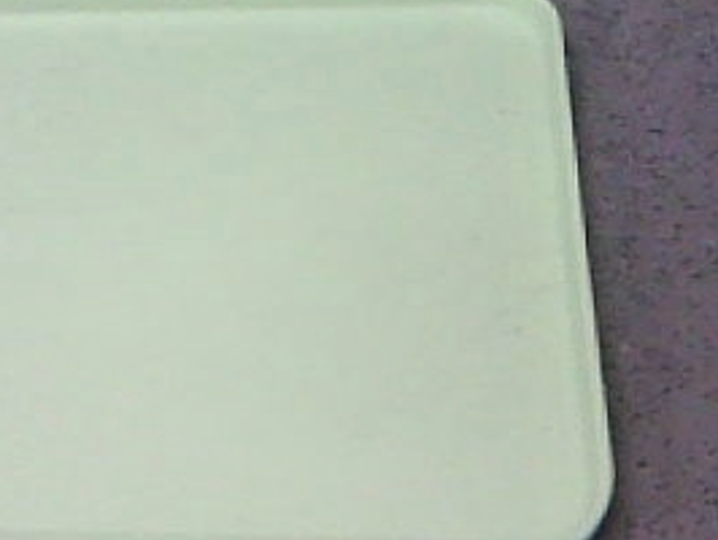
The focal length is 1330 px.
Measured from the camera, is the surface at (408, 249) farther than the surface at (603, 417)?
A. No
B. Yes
B. Yes

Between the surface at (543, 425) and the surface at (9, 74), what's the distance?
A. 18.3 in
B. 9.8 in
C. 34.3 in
B. 9.8 in

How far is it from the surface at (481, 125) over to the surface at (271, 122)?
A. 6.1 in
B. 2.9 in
B. 2.9 in

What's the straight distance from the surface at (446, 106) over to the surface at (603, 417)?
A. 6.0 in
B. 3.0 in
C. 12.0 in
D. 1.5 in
A. 6.0 in

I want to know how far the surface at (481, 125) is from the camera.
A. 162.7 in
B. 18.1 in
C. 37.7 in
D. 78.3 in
B. 18.1 in

